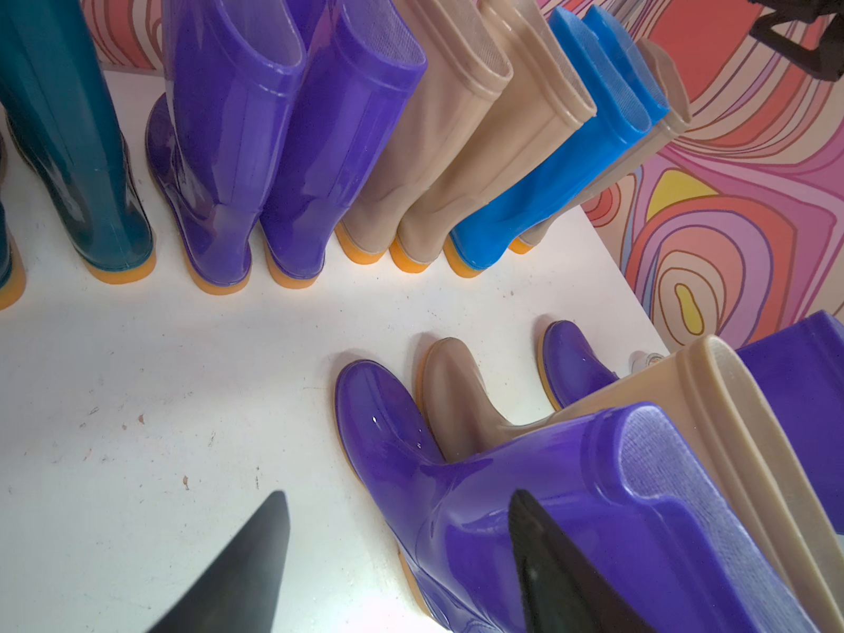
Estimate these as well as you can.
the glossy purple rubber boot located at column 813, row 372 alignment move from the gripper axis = Right: 33.8 cm; down: 8.4 cm.
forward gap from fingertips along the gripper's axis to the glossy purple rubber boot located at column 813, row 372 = 17.2 cm.
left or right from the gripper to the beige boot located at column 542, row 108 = Right.
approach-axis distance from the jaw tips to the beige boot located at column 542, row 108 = 27.4 cm.
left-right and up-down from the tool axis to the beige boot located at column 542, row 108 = Right: 12.1 cm; up: 9.6 cm.
